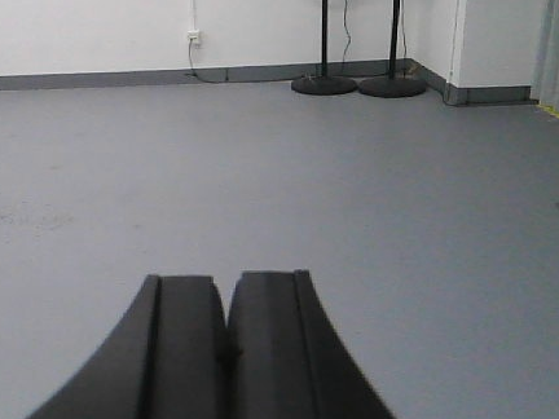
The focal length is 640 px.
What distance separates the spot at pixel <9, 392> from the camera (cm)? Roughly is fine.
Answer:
144 centimetres
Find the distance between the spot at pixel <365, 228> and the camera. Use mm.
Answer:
2175 millimetres
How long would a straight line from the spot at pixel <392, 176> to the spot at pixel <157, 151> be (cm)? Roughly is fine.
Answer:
105 centimetres
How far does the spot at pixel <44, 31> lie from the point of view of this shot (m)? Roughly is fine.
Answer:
3.77 metres
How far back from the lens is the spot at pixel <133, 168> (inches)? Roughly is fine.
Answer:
105 inches
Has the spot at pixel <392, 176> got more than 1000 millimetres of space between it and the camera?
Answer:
yes
